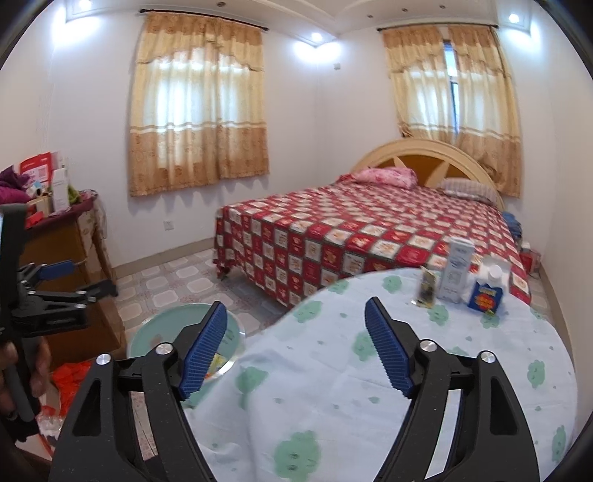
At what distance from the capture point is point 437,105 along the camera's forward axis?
1.791m

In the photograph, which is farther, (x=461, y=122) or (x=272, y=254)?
(x=461, y=122)

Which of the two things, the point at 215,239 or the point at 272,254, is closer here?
the point at 272,254

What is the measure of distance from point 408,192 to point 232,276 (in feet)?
5.450

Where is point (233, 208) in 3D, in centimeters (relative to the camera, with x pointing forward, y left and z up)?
(136.4, 36.8, 21.6)

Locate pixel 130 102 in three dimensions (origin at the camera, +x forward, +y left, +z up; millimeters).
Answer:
(1353, 1444, 1247)

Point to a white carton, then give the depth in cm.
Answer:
(458,271), 36.8 cm

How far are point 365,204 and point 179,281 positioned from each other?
149.9cm

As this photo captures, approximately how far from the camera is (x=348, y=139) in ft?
9.012

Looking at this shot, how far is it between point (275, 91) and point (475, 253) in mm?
2721

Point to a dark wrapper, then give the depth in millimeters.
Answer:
[426,289], 419 millimeters

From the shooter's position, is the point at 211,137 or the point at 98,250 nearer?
the point at 98,250

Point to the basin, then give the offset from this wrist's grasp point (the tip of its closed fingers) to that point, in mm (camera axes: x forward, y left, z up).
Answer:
(156, 330), offset (257, 284, -143)

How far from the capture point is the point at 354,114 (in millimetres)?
2562

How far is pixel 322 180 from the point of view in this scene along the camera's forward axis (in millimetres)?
3228

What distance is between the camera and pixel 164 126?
1617 millimetres

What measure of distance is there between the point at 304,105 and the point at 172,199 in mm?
2077

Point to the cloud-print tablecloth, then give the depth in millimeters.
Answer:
(334, 389), 245 millimeters

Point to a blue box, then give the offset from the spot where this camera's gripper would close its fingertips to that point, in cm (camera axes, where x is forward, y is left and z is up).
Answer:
(486, 297), offset (19.7, -38.3, -7.1)

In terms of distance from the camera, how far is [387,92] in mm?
2155

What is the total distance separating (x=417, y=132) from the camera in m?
2.102

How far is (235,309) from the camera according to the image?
4.505 ft
